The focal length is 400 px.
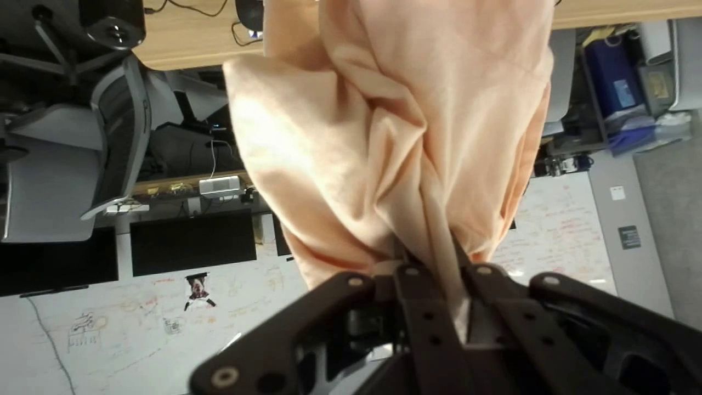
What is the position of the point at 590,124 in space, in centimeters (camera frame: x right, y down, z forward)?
(183.6, -58.2, 309.9)

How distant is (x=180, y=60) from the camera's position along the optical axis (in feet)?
3.872

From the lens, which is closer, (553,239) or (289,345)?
(289,345)

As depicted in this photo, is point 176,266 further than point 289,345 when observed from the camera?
Yes

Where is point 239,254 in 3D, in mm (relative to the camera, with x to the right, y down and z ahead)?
(-826, 402, 2938)

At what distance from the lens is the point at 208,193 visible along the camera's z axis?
266.9 cm

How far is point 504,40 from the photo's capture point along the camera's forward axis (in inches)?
5.53

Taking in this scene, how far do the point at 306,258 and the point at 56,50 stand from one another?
253.2 cm

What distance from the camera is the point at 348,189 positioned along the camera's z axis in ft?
0.444

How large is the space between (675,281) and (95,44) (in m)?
4.352

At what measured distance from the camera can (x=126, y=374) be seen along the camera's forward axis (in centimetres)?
281.1

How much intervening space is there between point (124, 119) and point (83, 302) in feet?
5.791

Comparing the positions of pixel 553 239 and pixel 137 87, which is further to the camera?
pixel 553 239

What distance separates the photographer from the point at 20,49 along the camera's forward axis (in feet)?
7.161

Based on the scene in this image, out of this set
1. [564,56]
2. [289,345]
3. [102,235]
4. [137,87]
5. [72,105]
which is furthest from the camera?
[102,235]

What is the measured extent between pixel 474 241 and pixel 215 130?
2847 millimetres

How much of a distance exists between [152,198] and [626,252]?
12.106ft

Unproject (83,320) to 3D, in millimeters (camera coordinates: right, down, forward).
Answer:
(-1872, 842, 2803)

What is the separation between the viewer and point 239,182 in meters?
2.668

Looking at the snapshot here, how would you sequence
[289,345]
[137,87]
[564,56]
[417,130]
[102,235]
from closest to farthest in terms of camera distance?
[289,345] → [417,130] → [564,56] → [137,87] → [102,235]

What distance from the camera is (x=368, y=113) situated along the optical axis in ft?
0.438

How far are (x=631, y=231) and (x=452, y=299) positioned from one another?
155.87 inches

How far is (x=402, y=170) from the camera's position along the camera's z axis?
5.19 inches
